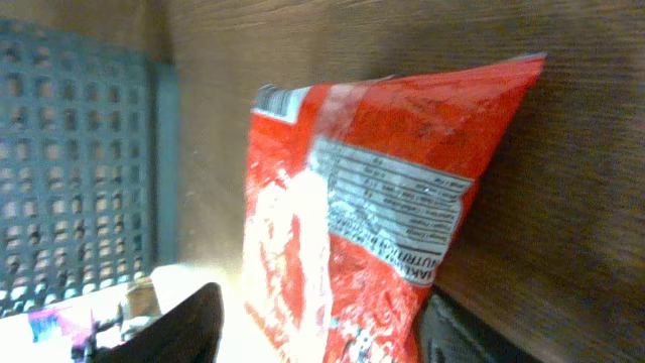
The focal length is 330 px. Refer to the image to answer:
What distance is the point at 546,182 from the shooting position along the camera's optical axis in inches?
3.28

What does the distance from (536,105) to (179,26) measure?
465 mm

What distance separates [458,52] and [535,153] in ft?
0.129

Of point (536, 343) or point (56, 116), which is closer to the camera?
point (536, 343)

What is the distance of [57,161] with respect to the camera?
39.8 centimetres

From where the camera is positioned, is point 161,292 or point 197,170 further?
point 161,292

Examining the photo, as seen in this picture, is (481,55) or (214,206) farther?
(214,206)

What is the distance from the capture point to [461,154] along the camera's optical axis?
0.237 ft

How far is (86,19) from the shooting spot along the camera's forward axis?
68.2 cm

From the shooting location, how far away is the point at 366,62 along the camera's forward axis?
13.7cm

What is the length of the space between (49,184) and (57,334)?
7.968ft

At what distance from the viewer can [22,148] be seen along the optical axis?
1.224 feet

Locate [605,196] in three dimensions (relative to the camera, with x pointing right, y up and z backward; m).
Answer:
(0.065, -0.004, -0.074)

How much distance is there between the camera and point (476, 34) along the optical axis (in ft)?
0.319

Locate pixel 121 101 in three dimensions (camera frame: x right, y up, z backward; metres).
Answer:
(-0.256, 0.102, -0.419)

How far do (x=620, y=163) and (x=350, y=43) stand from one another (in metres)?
0.107

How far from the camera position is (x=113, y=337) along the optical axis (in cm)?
205.7
